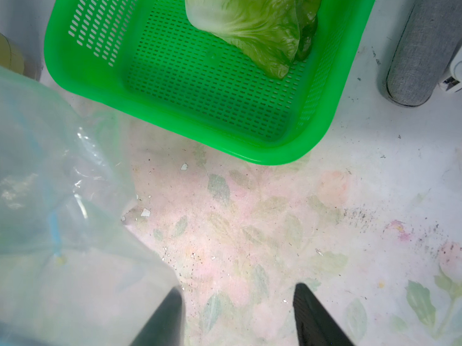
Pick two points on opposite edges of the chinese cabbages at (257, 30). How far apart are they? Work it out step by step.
Physical size ≈ 15.7 cm
Edge pixels: (201, 30), (315, 30)
Size in pixels = 315 - 201 = 114 px
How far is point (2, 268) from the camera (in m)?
0.380
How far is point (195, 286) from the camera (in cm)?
31.2
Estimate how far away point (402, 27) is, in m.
0.288
